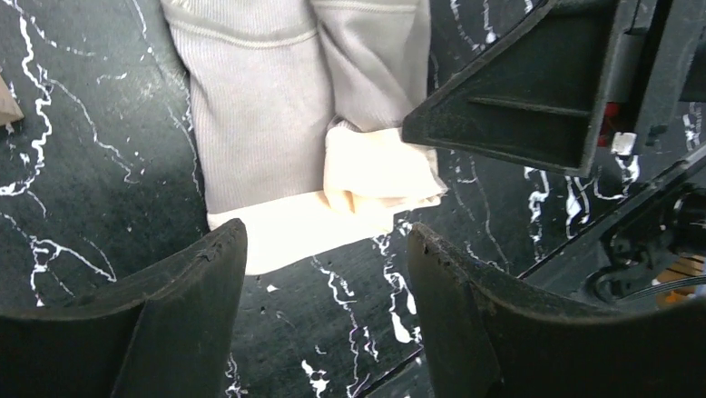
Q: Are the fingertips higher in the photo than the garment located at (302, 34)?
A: nope
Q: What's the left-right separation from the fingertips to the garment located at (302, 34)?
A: 1.4 centimeters left
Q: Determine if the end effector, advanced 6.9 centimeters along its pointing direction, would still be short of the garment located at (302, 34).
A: yep
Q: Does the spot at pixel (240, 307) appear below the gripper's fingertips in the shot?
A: yep
